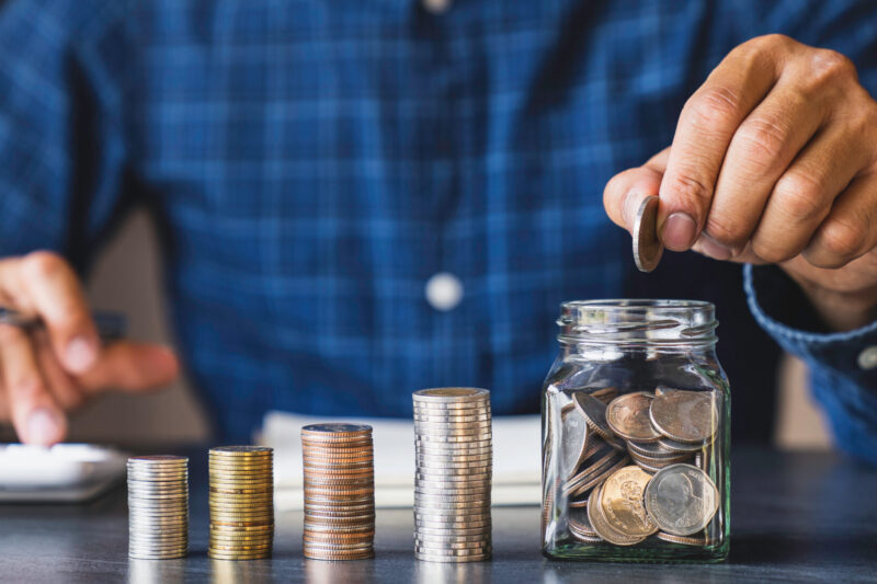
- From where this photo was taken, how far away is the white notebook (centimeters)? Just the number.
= 59.8
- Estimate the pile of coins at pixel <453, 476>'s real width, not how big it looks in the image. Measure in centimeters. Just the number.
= 2.4
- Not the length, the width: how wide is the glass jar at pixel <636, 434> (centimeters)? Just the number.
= 5.8
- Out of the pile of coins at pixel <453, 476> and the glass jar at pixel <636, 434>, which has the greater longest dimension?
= glass jar
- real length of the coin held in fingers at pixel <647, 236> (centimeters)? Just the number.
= 2.3
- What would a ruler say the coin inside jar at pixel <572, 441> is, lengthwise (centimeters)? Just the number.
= 2.2
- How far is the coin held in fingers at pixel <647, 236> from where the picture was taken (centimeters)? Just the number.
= 47.8
